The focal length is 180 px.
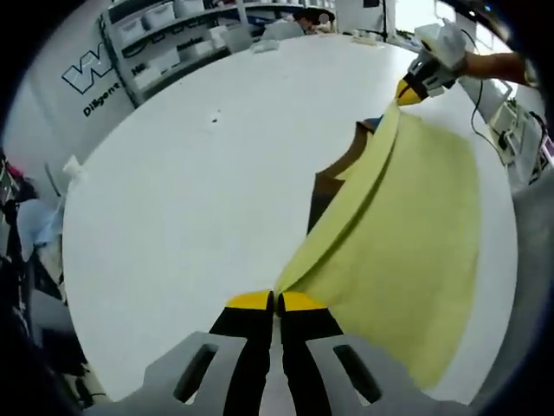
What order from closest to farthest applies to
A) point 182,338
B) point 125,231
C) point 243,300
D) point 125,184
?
point 243,300, point 182,338, point 125,231, point 125,184

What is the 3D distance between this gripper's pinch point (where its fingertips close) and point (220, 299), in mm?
57

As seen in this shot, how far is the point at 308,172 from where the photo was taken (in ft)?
0.640

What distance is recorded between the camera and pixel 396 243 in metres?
0.127

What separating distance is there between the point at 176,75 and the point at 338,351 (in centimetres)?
254.7

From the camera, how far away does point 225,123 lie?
274 millimetres

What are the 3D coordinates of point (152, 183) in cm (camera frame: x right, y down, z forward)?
(-19.1, -3.6, 22.5)

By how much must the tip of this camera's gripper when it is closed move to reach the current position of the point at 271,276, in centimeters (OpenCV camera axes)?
(-0.5, 0.6, 1.9)

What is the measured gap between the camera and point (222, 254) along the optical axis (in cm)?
15.8

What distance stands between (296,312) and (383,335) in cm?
7.8

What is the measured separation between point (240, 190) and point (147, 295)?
0.516 ft

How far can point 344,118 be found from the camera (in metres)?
0.245

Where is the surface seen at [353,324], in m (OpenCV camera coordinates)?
(0.051, 0.082, 0.103)

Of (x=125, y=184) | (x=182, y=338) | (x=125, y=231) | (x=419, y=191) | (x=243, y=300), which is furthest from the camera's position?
(x=125, y=184)

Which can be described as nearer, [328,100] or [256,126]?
[256,126]

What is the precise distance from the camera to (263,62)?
0.482m

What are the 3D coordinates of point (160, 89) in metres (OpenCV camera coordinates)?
(-1.446, -1.417, 1.521)

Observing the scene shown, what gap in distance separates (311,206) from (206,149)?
176 millimetres

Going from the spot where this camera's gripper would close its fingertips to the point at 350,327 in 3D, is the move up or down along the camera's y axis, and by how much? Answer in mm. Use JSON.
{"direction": "down", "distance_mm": 33}

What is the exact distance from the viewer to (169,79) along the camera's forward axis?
1.480m

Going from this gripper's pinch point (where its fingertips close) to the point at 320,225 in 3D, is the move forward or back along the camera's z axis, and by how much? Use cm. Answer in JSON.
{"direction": "forward", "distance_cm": 2.2}

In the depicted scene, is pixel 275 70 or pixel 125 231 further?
pixel 275 70

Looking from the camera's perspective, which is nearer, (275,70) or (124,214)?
(124,214)

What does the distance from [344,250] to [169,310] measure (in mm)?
169

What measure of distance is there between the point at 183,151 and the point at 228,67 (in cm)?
50.8

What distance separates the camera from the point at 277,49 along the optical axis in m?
0.617

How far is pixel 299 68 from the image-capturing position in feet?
1.337
